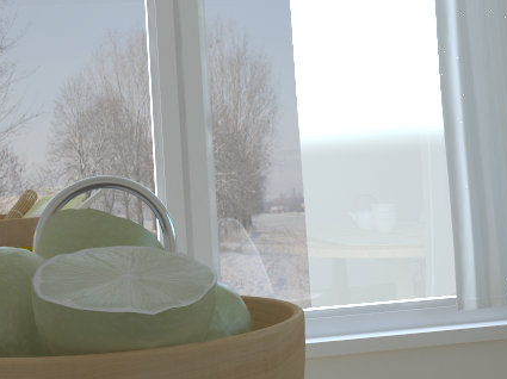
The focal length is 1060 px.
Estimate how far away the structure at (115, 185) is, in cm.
106.6
